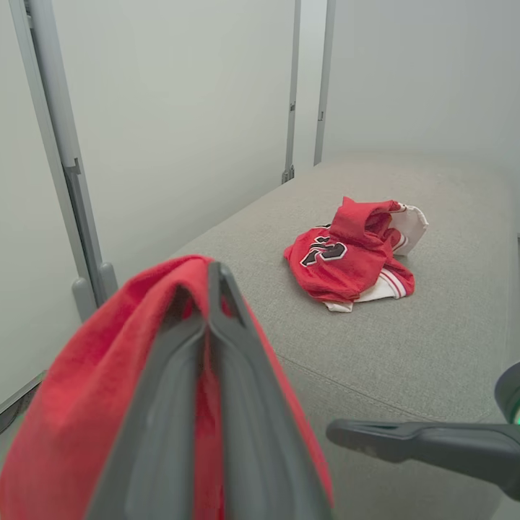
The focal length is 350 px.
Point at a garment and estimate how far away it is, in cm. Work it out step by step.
Pixel: (348, 271)
Opposite edges: (351, 310), (357, 203)
Size in the image = √((357 - 351)² + (310 - 203)²) = 107 px
Physical size ≈ 14.4 cm
Distance = focal length · physical size / size in the image = 350 · 14.4 / 107 = 47.1 cm
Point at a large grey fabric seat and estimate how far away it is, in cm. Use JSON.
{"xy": [393, 362], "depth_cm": 40.4}
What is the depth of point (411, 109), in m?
1.23
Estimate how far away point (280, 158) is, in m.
1.55
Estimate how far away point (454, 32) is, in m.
1.06
